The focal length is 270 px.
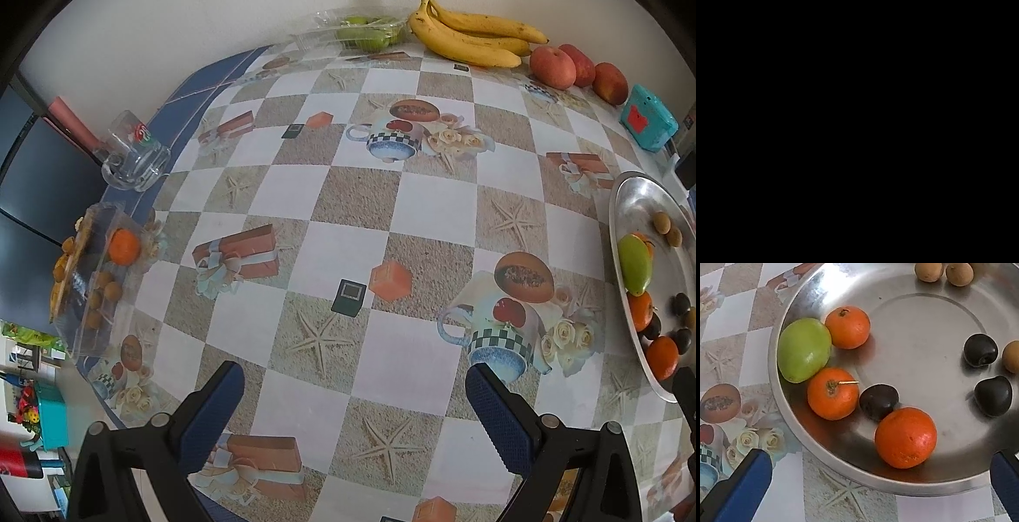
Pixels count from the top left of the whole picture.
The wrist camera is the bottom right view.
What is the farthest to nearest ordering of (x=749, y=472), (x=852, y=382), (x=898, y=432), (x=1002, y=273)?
(x=1002, y=273)
(x=852, y=382)
(x=898, y=432)
(x=749, y=472)

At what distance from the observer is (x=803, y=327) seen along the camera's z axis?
186 mm

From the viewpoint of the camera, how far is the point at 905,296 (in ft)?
0.775

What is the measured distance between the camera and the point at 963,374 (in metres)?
0.199

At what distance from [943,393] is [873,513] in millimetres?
102

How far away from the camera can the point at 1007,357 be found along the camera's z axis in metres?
0.182

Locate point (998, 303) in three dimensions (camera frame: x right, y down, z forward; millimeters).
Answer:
(125, -80, 212)

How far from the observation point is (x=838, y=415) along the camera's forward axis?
0.610 ft

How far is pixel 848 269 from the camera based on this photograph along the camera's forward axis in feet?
0.784

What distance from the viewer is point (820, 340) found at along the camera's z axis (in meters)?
0.185

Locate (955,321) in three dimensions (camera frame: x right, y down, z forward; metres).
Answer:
(0.082, -0.060, 0.217)

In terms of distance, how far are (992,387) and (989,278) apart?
0.117 m

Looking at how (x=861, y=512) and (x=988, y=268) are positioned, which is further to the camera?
(x=988, y=268)

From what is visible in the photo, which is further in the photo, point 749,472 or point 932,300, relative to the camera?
point 932,300

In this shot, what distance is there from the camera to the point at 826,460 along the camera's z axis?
0.529 feet

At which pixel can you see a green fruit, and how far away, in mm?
[804, 350], 179 mm

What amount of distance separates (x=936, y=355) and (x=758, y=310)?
0.610 feet

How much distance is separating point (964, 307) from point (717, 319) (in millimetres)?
263
